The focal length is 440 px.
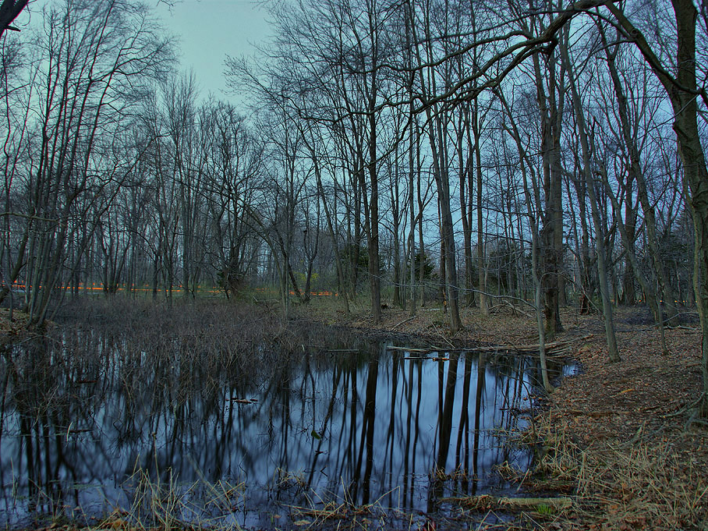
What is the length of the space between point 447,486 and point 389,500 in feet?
2.29

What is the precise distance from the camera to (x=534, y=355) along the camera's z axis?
11.6m

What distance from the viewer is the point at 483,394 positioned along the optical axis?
850 centimetres

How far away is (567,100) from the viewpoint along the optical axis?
1151 centimetres

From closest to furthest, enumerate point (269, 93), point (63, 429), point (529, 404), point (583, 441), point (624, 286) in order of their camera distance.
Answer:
point (583, 441) → point (63, 429) → point (529, 404) → point (269, 93) → point (624, 286)

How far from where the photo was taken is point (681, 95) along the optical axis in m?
4.60

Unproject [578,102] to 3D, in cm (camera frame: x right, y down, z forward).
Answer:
(435, -316, 861)

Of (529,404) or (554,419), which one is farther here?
(529,404)

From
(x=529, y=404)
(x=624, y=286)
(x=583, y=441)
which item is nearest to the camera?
(x=583, y=441)

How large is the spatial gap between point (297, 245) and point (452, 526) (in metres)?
36.0

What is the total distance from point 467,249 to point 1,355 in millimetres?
15159

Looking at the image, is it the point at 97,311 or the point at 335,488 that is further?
the point at 97,311

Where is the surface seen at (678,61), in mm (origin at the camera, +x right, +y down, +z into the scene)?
(3301, -2070, 4544)

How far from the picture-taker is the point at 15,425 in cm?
634

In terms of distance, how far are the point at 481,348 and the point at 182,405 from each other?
7.98 metres

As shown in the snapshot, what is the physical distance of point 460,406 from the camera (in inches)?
309

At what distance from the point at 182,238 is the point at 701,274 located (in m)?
31.8

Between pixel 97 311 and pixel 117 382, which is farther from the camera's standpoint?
pixel 97 311

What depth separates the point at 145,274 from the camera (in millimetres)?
41631

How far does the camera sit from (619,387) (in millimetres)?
6916

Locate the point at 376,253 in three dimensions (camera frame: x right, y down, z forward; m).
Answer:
(0.83, -0.47, 16.62)

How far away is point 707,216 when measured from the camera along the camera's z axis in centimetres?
444

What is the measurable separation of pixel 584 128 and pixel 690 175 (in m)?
4.46
